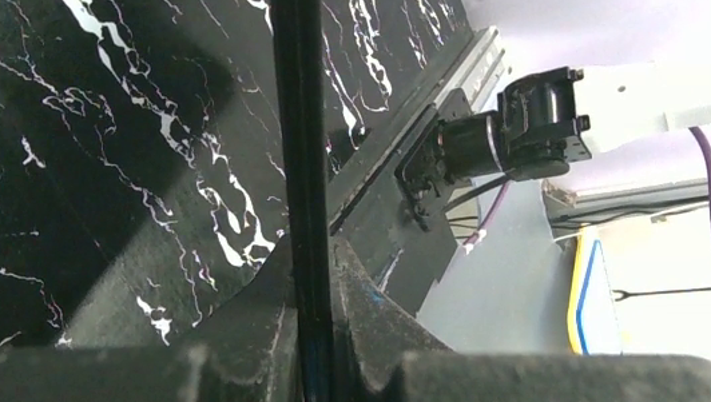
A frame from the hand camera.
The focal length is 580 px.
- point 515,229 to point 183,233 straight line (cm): 52.6
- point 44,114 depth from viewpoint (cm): 26.2
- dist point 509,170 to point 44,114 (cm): 39.6
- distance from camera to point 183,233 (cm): 32.0
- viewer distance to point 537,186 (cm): 86.2
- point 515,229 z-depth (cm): 75.2
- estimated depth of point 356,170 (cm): 47.7
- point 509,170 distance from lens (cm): 53.5
